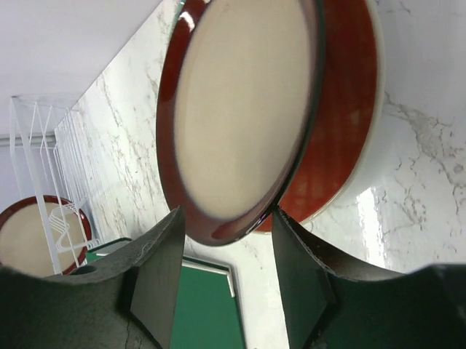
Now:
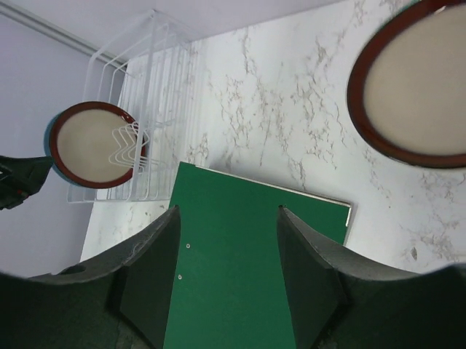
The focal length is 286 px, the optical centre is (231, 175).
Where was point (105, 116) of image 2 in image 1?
[34, 210]
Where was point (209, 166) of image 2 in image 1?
[130, 233]
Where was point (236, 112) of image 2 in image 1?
[125, 171]
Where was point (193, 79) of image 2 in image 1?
[91, 141]
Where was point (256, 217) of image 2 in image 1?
hidden
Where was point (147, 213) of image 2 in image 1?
hidden
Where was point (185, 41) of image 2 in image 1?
[72, 103]
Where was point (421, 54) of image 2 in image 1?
[210, 74]
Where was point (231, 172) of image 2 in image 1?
hidden
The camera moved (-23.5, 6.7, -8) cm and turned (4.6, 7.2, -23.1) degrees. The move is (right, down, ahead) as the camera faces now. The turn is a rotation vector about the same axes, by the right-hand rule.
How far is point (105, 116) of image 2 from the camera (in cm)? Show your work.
Match in image 1: (34, 210)
Lens distortion: small
With the camera's turn undone = (34, 210) rotated by (-4.6, -7.2, 23.1) degrees = (-26, 141)
Shift in x = -26 - 105 = -131 px
Pixels from centre = -26 - 231 = -257 px
Depth = (focal length * move right - pixels from centre * move ahead) / shift = (286 * (-23.5) - (-257) * (-8)) / (-131) = (-6721 - 2056) / (-131) = -8777 / (-131) = 67.0 cm
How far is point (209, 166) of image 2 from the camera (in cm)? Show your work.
Match in image 1: (130, 233)
Lens distortion: small
With the camera's turn undone = (130, 233) rotated by (-4.6, -7.2, 23.1) degrees = (66, 205)
Shift in x = 66 - 209 = -143 px
Pixels from centre = 66 - 231 = -165 px
Depth = (focal length * move right - pixels from centre * move ahead) / shift = (286 * (-23.5) - (-165) * (-8)) / (-143) = (-6721 - 1320) / (-143) = -8041 / (-143) = 56.2 cm
